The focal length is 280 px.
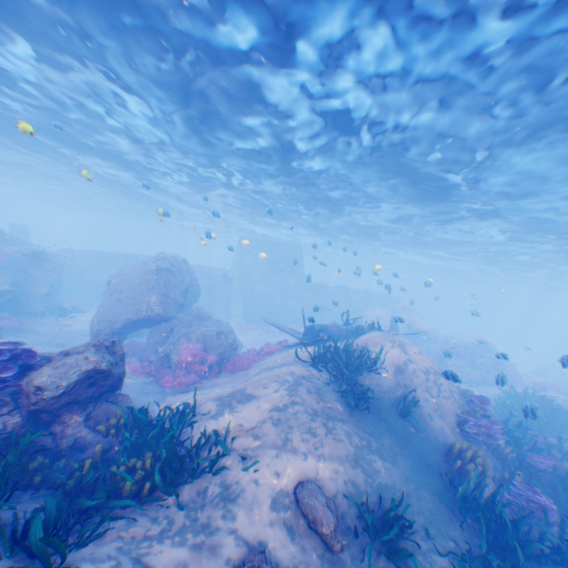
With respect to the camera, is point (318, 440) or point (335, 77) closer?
point (318, 440)

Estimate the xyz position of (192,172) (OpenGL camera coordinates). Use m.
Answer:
(-7.31, 8.87, -22.61)

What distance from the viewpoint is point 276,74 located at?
10.5m

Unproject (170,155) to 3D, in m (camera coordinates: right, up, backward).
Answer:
(-7.95, 9.01, -19.95)

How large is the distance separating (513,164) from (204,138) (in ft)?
52.6

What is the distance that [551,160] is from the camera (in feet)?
41.6

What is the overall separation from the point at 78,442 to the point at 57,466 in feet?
2.87

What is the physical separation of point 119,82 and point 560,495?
21.9 metres

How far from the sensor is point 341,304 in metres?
37.5

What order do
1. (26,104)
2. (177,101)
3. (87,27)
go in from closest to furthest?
1. (87,27)
2. (177,101)
3. (26,104)

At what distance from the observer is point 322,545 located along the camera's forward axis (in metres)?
5.42

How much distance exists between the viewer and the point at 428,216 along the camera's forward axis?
22.9 meters

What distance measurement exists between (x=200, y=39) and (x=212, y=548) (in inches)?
539

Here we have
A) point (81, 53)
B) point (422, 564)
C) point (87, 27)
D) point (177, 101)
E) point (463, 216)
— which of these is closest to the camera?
point (422, 564)

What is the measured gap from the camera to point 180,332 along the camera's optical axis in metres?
14.3

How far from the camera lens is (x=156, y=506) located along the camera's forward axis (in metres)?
5.52

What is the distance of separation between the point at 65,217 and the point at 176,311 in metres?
78.9

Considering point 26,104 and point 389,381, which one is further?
point 26,104

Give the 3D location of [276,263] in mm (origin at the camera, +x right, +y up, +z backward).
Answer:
(-1019, 2818, -38375)

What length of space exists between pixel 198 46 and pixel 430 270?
169 feet

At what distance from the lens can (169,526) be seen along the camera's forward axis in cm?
516

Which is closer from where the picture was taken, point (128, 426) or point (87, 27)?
point (128, 426)

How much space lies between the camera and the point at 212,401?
28.1ft
